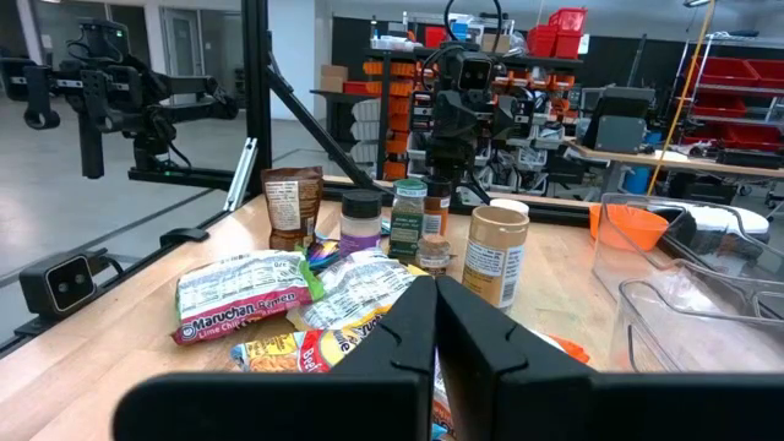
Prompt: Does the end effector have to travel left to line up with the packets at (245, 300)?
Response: Yes.

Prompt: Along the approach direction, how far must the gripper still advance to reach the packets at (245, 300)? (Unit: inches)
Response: The approach-axis offset between the TCP and the packets at (245, 300) is 8.3 inches.

